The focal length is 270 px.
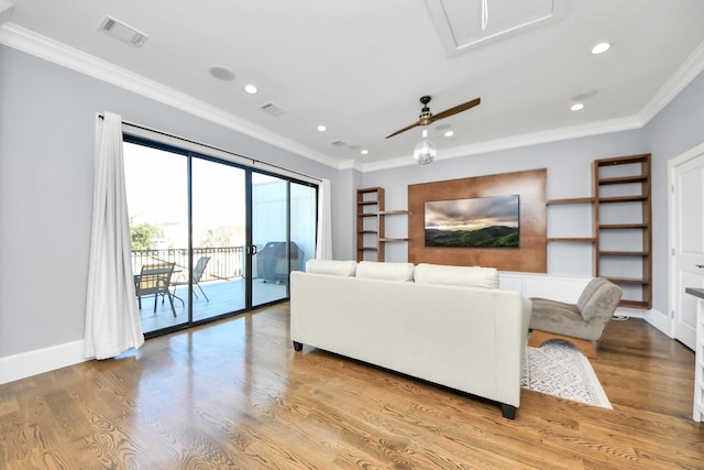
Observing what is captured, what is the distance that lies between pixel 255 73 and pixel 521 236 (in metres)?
4.52

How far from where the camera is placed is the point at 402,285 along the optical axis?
82.3 inches

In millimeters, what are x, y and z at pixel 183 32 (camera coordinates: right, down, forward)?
(-1397, -1675, 2195)

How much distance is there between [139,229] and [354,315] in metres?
2.64

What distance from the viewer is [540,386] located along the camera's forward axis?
2.06 m

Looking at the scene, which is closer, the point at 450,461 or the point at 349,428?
the point at 450,461

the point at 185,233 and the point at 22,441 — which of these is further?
the point at 185,233

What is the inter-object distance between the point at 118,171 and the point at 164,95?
41.8 inches

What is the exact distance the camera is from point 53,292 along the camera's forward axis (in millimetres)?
2340

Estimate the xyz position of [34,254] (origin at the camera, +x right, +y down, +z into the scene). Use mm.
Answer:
(-2696, 168, 2254)

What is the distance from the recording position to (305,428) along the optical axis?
1600 millimetres

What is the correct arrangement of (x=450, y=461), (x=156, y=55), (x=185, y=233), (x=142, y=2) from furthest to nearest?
(x=185, y=233), (x=156, y=55), (x=142, y=2), (x=450, y=461)

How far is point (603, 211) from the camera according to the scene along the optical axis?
13.0ft

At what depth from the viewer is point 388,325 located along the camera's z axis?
217 centimetres

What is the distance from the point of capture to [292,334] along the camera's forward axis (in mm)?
2756

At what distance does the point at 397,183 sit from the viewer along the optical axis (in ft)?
18.8

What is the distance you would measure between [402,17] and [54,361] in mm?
4093

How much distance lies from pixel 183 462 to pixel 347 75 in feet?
10.7

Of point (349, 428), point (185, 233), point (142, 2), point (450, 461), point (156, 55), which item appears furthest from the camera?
point (185, 233)

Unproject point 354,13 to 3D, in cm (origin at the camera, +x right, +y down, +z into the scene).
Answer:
(2, -168, 202)

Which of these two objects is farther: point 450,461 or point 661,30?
point 661,30

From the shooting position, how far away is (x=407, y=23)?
2115 millimetres

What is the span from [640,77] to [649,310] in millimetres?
2965
